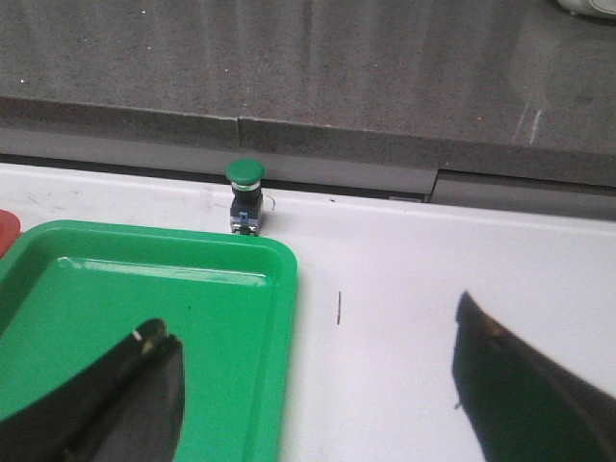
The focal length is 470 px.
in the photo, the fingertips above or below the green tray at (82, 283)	below
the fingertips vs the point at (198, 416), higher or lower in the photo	higher
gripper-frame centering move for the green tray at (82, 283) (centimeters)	left by 21.2 and down by 14.0
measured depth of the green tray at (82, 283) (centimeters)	44.4
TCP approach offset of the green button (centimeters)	35.6
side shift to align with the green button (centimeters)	left by 6.5
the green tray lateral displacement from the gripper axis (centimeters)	left by 21.2
